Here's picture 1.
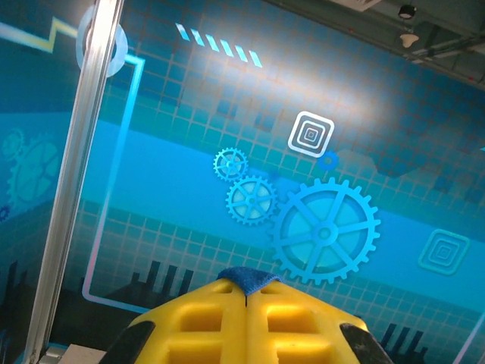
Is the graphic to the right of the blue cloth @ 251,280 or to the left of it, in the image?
right
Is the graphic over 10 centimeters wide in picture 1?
yes
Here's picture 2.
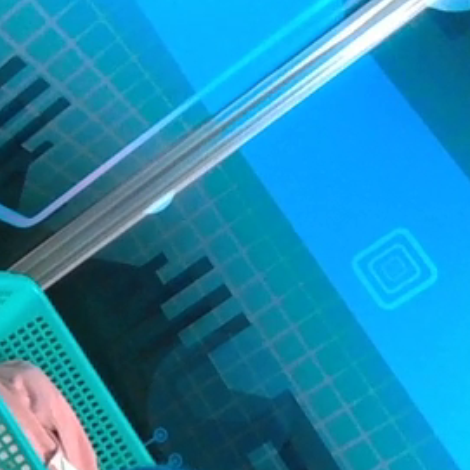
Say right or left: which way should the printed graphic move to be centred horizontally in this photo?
left
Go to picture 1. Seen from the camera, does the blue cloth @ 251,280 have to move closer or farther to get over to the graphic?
farther
